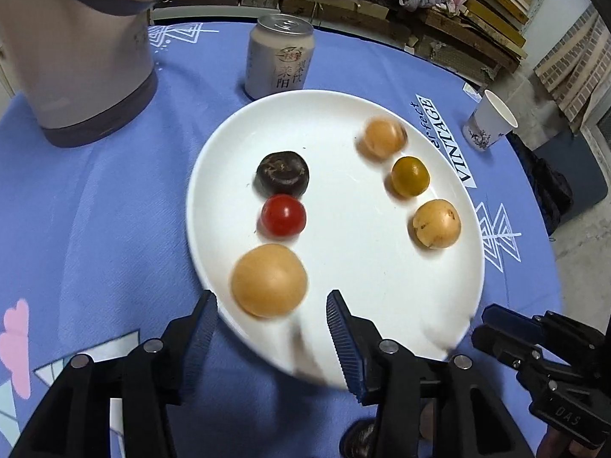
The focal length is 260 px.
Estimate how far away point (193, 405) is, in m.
0.140
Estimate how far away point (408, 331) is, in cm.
17.2
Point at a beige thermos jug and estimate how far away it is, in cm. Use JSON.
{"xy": [88, 46], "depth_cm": 13.1}
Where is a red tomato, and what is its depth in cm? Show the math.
Location: (283, 215)
Edges: (259, 217), (306, 217)
Span in the image = 306 - 259 = 47 px
Physical span ≈ 3.1 cm
Depth = focal length · physical span / span in the image = 260 · 3.1 / 47 = 17.1 cm
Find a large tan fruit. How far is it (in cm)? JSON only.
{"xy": [269, 280], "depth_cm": 14.3}
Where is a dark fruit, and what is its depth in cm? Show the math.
Location: (283, 174)
Edges: (256, 171), (309, 176)
Span in the image = √((309 - 256)² + (176 - 171)²) = 53 px
Physical span ≈ 3.9 cm
Depth = focal length · physical span / span in the image = 260 · 3.9 / 53 = 19.1 cm
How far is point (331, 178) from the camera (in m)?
0.220
